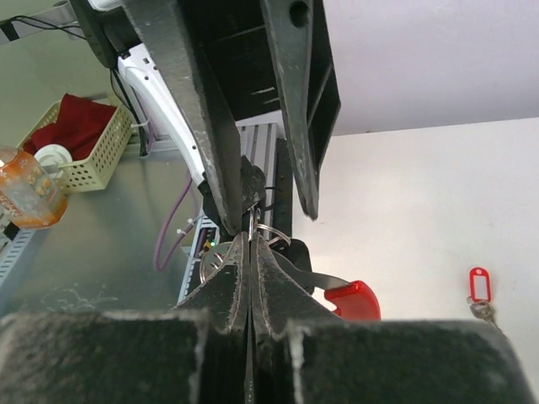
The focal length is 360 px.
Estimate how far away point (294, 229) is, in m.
0.597
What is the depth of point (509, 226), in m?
0.523
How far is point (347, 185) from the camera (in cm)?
64.2
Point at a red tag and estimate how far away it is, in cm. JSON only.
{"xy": [480, 285], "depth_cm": 46.2}
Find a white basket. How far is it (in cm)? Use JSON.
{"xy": [88, 172], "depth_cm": 71.0}
